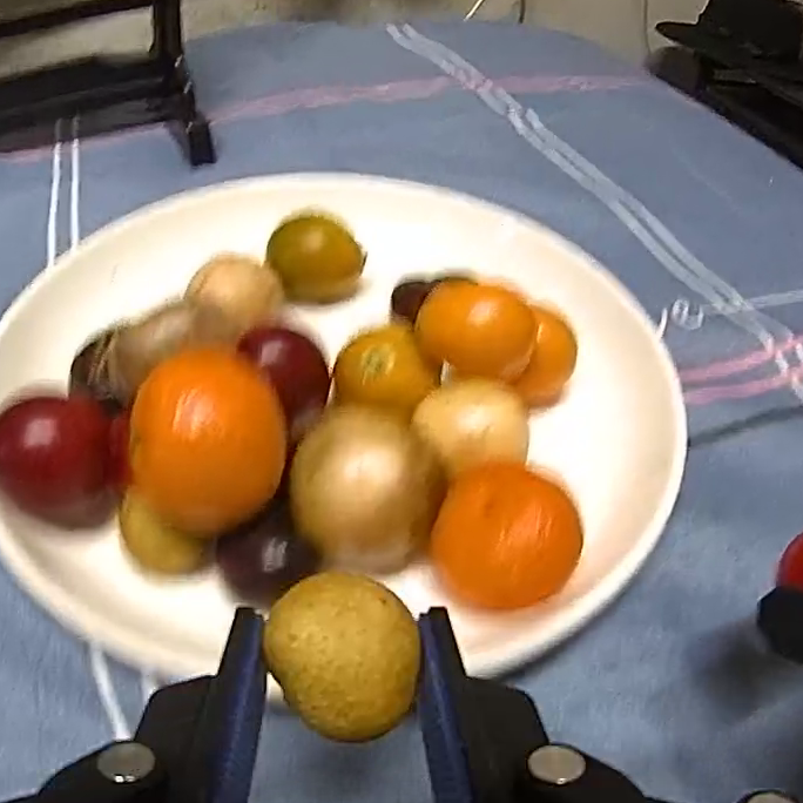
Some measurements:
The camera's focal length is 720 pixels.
Q1. Which has the narrower real-world width, the yellow-green fruit near (339, 639) or the large orange near (203, 422)?
A1. the yellow-green fruit

Q2. To get the large orange near (203, 422) over to the yellow-green fruit near (339, 639), would it have to go right or left in the image?
A2. right

Q3. Seen from the camera, does the yellow-green fruit near (339, 639) appear closer or farther than the large orange near (203, 422)?
A3. closer

Q4. Which horizontal direction does the white plate near (614, 437) take toward the yellow-green fruit near (339, 639) in this image, right or left?
A4. left

Q5. Which horizontal direction in the frame leads the large orange near (203, 422) to the dark red fruit near (46, 447)?
A5. left

